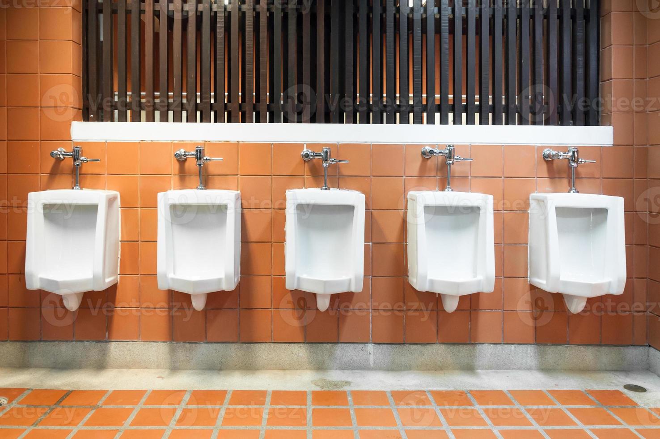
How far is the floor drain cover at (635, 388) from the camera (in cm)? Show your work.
Edges: (623, 386), (646, 390)
True size ≈ 12.7 cm
Size in pixels = √((646 − 623)² + (390 − 386)²) = 23 px
Focal length ≈ 410 px
Distance = focal length × true size / size in pixels = 410 × 12.7 / 23 = 226.4 cm
